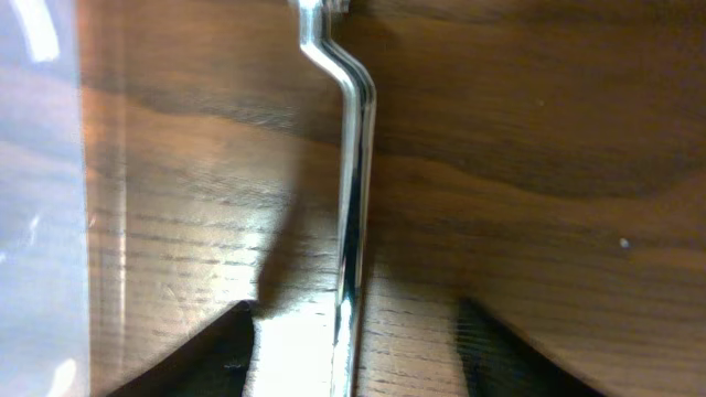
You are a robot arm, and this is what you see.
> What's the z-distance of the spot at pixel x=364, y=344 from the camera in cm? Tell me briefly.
The spot at pixel x=364, y=344 sits about 10.2 cm away.
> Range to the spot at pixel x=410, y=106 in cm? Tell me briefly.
Looks like 8.2 cm.
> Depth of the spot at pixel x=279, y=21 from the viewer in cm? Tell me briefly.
The depth is 8.0 cm.
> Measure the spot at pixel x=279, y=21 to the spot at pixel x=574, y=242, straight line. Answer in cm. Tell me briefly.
It's about 8.8 cm.
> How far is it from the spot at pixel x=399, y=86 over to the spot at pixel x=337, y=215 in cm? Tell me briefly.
It's about 3.5 cm.
